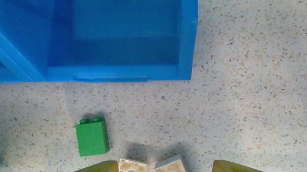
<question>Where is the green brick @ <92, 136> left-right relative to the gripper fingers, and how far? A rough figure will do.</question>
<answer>Left 0.08m</answer>
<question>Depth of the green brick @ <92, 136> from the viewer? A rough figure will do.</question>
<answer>Approximately 0.24m</answer>
